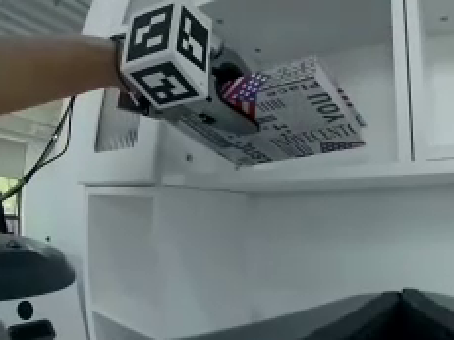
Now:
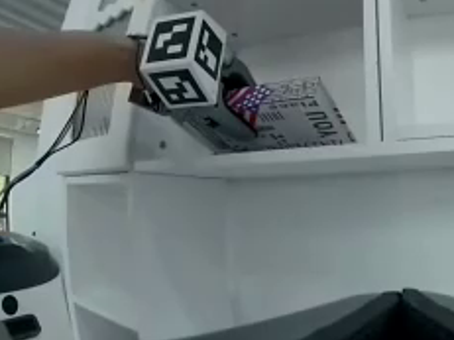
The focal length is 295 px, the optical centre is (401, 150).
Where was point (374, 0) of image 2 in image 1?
[402, 24]
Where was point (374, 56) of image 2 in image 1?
[404, 80]
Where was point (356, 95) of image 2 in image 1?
[383, 113]
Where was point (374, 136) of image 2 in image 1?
[404, 156]
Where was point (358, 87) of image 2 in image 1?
[386, 107]
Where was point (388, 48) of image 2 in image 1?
[417, 72]
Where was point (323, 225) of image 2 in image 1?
[345, 239]
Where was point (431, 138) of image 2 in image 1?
out of view
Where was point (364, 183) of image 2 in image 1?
[386, 199]
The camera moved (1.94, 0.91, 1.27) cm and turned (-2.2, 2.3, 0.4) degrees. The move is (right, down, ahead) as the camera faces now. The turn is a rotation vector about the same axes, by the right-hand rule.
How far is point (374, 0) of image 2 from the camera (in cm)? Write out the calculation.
Same point in image 1: (402, 24)
Lens distortion: too large to triangulate
Depth by eye ≈ 33.5 cm
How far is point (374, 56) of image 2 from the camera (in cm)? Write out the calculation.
Same point in image 1: (404, 80)
Lens distortion: small
With the camera's turn undone = (404, 80) rotated by (2.2, -2.3, -0.4) degrees = (392, 68)
Disparity in x = 392 − 374 = 18 px
Pixels from centre = 392 − 401 = -9 px
Depth = (focal length × move right − pixels from centre × move ahead) / disparity = (295 × 1.94 − (-9) × 1.27) / 18 = (572.3 − (-11.43)) / 18 = 583.73 / 18 = 32.4 cm
